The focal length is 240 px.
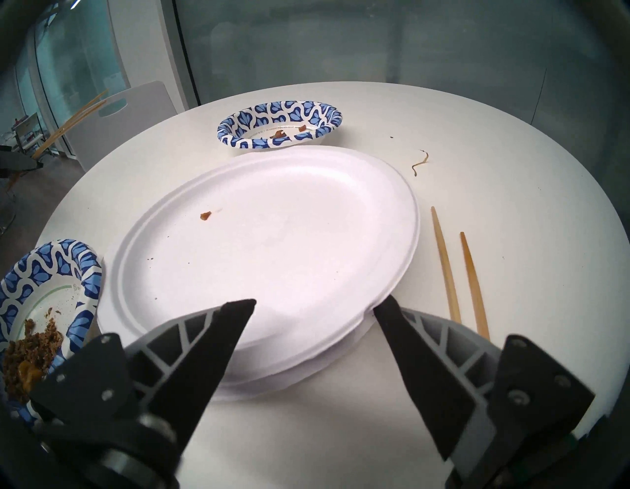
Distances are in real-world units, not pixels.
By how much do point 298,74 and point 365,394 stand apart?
1.005m

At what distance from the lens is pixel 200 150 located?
1.262ft

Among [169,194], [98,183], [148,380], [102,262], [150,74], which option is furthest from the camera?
[150,74]

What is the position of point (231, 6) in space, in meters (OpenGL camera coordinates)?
(-0.298, 0.863, -0.731)

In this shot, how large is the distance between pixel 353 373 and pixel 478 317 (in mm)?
94

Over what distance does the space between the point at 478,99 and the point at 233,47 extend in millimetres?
915

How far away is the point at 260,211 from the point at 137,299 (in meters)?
0.129

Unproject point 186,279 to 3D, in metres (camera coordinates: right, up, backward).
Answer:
(-0.100, -0.033, -0.184)

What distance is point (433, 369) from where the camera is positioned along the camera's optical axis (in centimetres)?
6.9

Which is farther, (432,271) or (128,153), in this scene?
(128,153)

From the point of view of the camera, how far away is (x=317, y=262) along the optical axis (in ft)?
0.594

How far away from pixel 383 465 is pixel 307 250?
0.145 meters

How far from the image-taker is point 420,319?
0.090 metres

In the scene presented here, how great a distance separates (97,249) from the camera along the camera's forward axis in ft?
0.751

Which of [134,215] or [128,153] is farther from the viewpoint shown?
[128,153]

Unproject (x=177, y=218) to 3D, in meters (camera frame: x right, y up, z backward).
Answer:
(-0.137, 0.020, -0.235)

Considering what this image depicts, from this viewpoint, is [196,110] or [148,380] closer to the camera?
[148,380]

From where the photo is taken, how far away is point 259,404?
12.6 cm

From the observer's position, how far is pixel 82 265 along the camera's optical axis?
0.160m

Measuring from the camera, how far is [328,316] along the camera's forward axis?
0.396 ft

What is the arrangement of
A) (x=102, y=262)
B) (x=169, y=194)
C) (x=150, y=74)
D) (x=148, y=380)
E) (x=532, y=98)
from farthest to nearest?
(x=150, y=74)
(x=532, y=98)
(x=169, y=194)
(x=102, y=262)
(x=148, y=380)

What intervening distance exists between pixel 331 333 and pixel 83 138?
1.050m

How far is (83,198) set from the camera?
315mm
